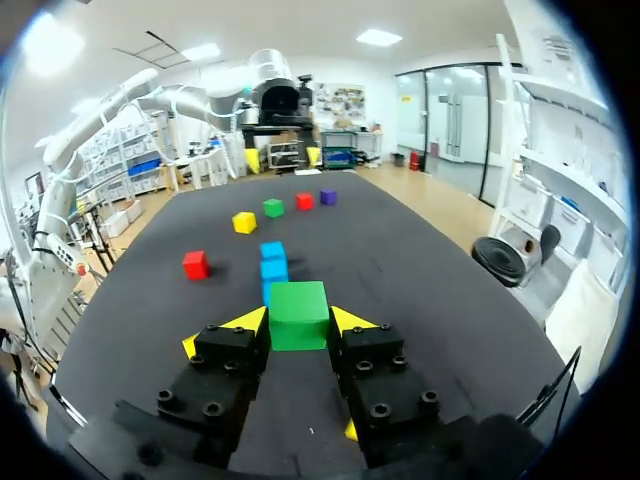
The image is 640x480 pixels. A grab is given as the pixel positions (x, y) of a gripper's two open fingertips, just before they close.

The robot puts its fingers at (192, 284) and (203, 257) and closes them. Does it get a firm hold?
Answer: Yes

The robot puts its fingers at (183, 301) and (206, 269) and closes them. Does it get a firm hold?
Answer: No

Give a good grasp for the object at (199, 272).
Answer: [[183, 271], [213, 267]]

